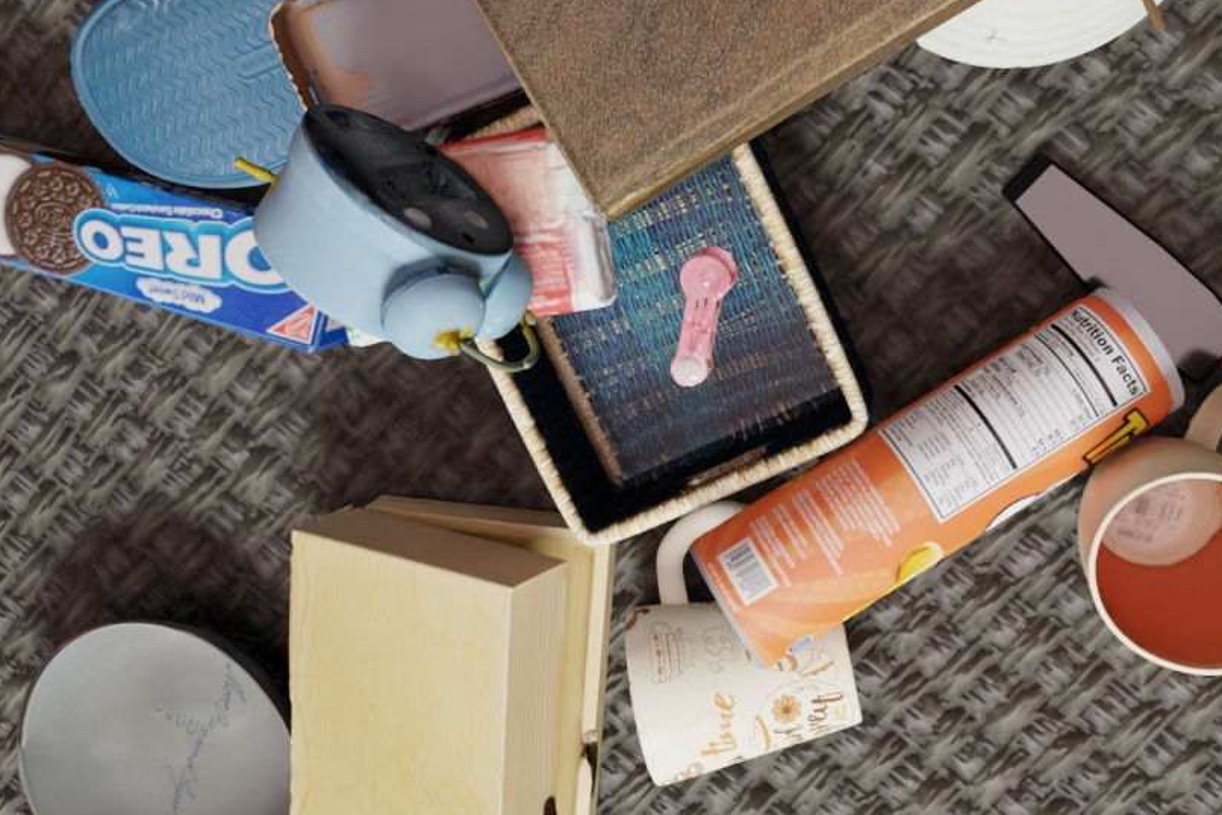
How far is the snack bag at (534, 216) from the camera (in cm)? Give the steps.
Edges: (495, 135), (591, 309)
Actual size across the view ~ 8.2 cm
Size in the image = sqrt((591 - 495)**2 + (309 - 135)**2) = 199 px
Focal length ~ 1390 px
Depth = focal length * actual size / size in the image = 1390 * 8.2 / 199 = 57.3 cm
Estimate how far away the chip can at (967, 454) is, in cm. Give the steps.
Edges: (724, 607), (1161, 336)
Actual size across the view ~ 22.1 cm
Size in the image = sqrt((1161 - 724)**2 + (607 - 336)**2) = 514 px
Depth = focal length * actual size / size in the image = 1390 * 22.1 / 514 = 59.8 cm
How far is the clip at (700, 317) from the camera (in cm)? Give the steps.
Edges: (716, 246), (678, 385)
Actual size across the view ~ 5.9 cm
Size in the image = sqrt((716 - 678)**2 + (385 - 246)**2) = 144 px
Depth = focal length * actual size / size in the image = 1390 * 5.9 / 144 = 57.0 cm
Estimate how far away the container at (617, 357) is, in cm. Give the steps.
Edges: (519, 433), (821, 279)
Actual size across the view ~ 15.2 cm
Size in the image = sqrt((821 - 519)**2 + (433 - 279)**2) = 339 px
Depth = focal length * actual size / size in the image = 1390 * 15.2 / 339 = 62.3 cm
